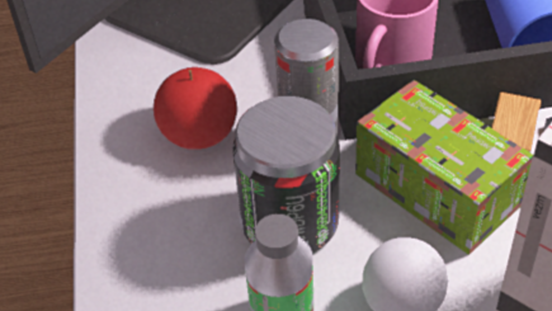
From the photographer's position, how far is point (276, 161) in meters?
0.67

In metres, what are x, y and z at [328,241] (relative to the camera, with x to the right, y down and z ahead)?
(0.044, 0.072, 0.751)

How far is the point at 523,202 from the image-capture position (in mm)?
486

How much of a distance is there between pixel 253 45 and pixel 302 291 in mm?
362

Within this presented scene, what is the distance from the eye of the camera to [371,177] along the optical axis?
2.597 ft

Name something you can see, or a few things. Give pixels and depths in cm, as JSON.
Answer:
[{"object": "jar", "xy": [288, 168], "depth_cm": 66.7}, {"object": "ball", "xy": [405, 281], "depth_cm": 65.6}, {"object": "bottle", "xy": [279, 282], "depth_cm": 63.7}, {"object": "box", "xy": [442, 165], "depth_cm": 72.1}]

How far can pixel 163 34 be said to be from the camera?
3.089 ft

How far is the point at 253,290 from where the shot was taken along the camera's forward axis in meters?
0.66

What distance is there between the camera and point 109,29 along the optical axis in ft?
3.17

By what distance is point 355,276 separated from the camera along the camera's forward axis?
0.73m

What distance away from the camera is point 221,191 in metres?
0.80

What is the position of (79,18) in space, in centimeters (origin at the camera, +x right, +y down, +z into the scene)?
(-17.7, -12.4, 82.4)
